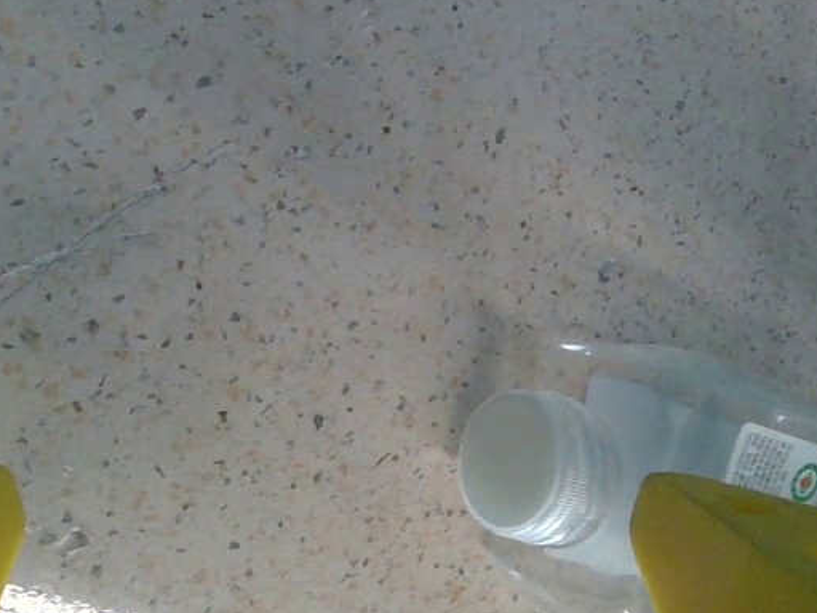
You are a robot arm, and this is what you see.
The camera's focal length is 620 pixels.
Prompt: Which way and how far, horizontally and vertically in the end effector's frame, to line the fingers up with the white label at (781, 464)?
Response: 0.130 metres to the right, 0.056 metres down

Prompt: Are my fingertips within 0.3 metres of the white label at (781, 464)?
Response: Yes

